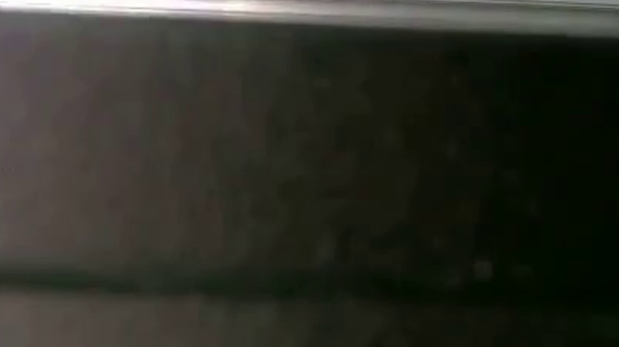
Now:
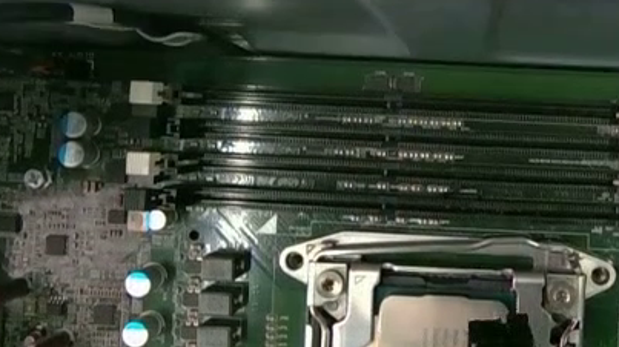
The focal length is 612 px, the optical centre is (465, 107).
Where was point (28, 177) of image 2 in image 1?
out of view
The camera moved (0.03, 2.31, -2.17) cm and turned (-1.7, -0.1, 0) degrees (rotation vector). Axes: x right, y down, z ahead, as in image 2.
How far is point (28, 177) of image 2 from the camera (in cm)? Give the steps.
Match in image 1: out of view, so can't triangulate
Depth ≈ 18.5 cm
